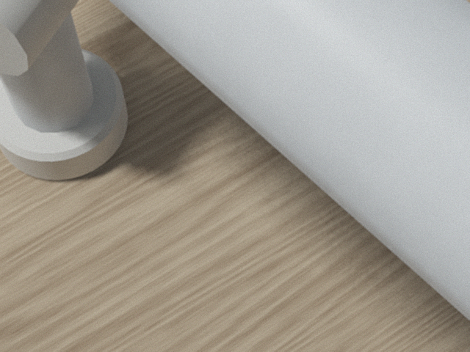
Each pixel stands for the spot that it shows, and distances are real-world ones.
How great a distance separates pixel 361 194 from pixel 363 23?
3.7 cm

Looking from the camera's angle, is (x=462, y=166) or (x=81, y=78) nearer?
(x=462, y=166)

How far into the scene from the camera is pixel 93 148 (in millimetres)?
582

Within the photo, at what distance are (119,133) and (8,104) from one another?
0.08 m

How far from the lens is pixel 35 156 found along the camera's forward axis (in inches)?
22.68

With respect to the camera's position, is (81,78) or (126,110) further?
(126,110)

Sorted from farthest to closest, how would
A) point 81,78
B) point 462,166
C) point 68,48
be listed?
point 81,78 → point 68,48 → point 462,166

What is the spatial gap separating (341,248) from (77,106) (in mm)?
199

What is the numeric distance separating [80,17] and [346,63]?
0.52 m

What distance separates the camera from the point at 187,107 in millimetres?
631

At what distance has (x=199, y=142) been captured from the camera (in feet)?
2.03

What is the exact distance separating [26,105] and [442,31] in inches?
16.28

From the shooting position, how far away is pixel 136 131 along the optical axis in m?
0.62

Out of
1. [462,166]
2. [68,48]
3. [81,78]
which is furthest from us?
[81,78]

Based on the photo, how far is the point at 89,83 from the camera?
1.891 ft

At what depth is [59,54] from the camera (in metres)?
0.52

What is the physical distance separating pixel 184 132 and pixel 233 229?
8.4cm

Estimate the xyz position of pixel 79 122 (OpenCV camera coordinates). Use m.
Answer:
(-0.105, -0.036, 0.586)

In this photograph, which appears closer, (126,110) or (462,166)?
(462,166)

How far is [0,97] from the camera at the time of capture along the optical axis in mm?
595

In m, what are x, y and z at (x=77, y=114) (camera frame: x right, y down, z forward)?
(-0.105, -0.041, 0.577)

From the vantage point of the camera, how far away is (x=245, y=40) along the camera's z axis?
7.52 inches

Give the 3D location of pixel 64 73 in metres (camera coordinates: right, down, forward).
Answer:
(-0.105, -0.063, 0.535)
